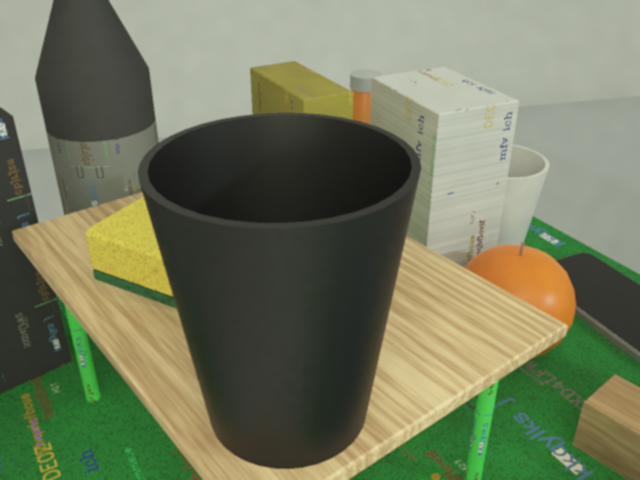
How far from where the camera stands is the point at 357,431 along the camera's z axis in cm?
25.7

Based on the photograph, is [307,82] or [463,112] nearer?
[463,112]

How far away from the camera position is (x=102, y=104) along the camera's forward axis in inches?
17.37

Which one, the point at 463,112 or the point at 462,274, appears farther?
the point at 463,112

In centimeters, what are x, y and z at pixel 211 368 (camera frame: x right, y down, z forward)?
(-3.6, 4.3, 22.6)

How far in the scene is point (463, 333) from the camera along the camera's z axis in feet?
1.03

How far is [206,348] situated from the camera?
0.723 feet

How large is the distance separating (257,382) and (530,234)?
1.586 feet

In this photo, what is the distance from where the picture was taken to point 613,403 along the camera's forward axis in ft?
1.31

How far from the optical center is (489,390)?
349mm

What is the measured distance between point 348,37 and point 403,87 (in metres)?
2.85

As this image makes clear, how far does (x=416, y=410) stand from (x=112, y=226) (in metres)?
0.18

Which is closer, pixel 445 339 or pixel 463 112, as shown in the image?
pixel 445 339

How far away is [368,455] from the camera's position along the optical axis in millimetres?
254

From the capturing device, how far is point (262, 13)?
3066 mm

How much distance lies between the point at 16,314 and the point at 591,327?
16.42 inches

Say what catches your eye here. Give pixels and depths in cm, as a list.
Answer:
- cup (282, 284): 19.2 cm

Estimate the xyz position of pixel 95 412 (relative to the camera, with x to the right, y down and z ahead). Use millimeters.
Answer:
(-148, 113, 443)
